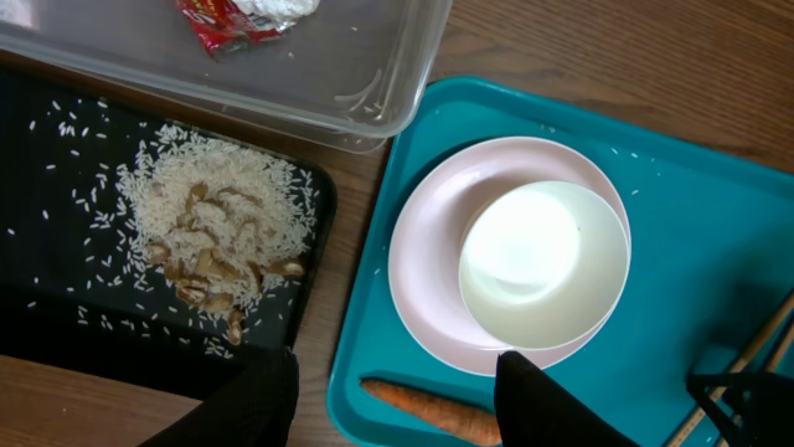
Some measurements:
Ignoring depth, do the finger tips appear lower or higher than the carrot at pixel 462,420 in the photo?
In the photo, the finger tips appear higher than the carrot at pixel 462,420.
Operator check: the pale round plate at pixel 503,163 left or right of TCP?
The side of the gripper that the pale round plate at pixel 503,163 is on is the right.
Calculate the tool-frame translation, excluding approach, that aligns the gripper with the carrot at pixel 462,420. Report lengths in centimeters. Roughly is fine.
To line the gripper up with the carrot at pixel 462,420 in its own frame, it should move 5 cm to the right and 21 cm down.
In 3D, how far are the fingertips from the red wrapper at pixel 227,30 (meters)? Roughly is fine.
The red wrapper at pixel 227,30 sits 0.23 m from the gripper's fingertips.
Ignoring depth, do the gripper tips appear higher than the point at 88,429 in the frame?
Yes.
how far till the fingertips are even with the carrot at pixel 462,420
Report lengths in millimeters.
The approach depth from the fingertips to the carrot at pixel 462,420 is about 151 mm.
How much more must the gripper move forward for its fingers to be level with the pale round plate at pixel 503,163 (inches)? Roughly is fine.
Along the gripper's pointing direction, the pale round plate at pixel 503,163 lies ahead of the fingertips by 8 in.
